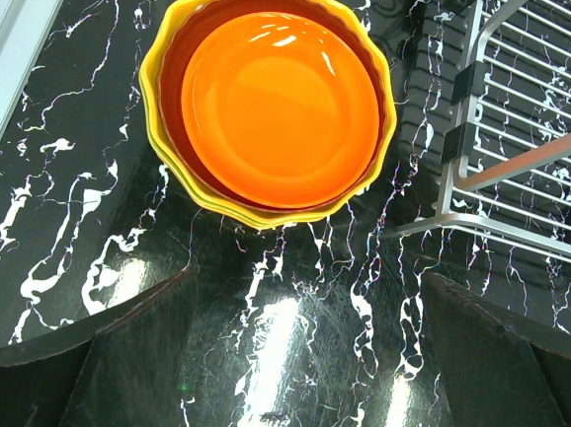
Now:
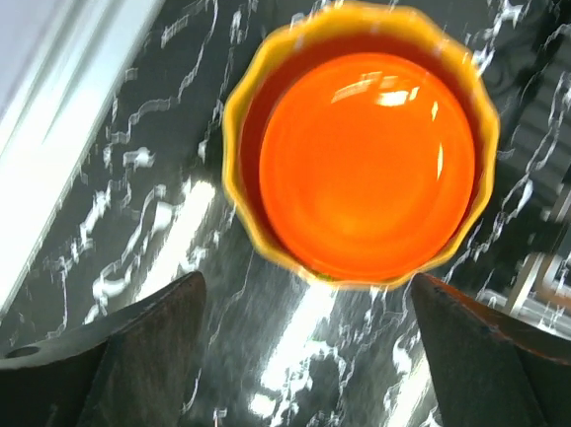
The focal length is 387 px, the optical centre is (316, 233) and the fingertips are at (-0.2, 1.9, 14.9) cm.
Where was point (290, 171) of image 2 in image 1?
[215, 121]
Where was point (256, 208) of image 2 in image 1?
[192, 163]
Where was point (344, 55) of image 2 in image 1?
[242, 15]
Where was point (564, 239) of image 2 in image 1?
[464, 139]
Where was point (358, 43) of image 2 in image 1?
[253, 3]
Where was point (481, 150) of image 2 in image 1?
[378, 80]
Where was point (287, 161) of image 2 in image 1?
[210, 111]
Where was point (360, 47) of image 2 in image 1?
[256, 8]
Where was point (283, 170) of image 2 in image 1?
[207, 120]
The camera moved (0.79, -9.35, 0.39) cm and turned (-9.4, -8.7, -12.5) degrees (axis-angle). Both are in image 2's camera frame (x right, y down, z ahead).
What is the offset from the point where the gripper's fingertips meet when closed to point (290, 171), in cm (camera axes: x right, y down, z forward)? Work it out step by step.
Match in image 1: (215, 121)
Lens distortion: small
Corrected for the turn = (215, 121) rotated by (9.4, 8.7, 12.5) degrees = (305, 38)
Disparity in y = 38 − 171 = -133 px
Pixels from centre = 38 − 233 = -195 px
Depth = (focal length × move down − pixels from centre × move ahead) / disparity = (387 × (-9.35) − (-195) × 0.39) / (-133) = (-3618.45 − (-76.05)) / (-133) = -3542.4 / (-133) = 26.6 cm
Right of the camera = (x − centre x) × depth / focal length = (290 − 316) × 26.6 / 387 = -1.8 cm
Down from the camera = (y − centre y) × depth / focal length = (171 − 233) × 26.6 / 387 = -4.3 cm
Offset = (right, down, depth) − fingertips = (-1.8, -4.3, 26.6) − (-0.2, 1.9, 14.9) = (-1.6, -6.2, 11.7) cm
Between the fingers? no
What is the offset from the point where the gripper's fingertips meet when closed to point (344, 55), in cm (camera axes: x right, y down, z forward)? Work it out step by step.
Match in image 1: (242, 15)
Lens distortion: small
Corrected for the turn = (242, 15) rotated by (9.4, 8.7, 12.5) degrees = (358, -81)
Disparity in y = -81 − 55 = -136 px
Pixels from centre = -81 − 233 = -314 px
Depth = (focal length × move down − pixels from centre × move ahead) / disparity = (387 × (-9.35) − (-314) × 0.39) / (-136) = (-3618.45 − (-122.46)) / (-136) = -3495.99 / (-136) = 25.7 cm
Right of the camera = (x − centre x) × depth / focal length = (344 − 316) × 25.7 / 387 = 1.9 cm
Down from the camera = (y − centre y) × depth / focal length = (55 − 233) × 25.7 / 387 = -11.8 cm
Offset = (right, down, depth) − fingertips = (1.9, -11.8, 25.7) − (-0.2, 1.9, 14.9) = (2.1, -13.7, 10.8) cm
Between the fingers? no
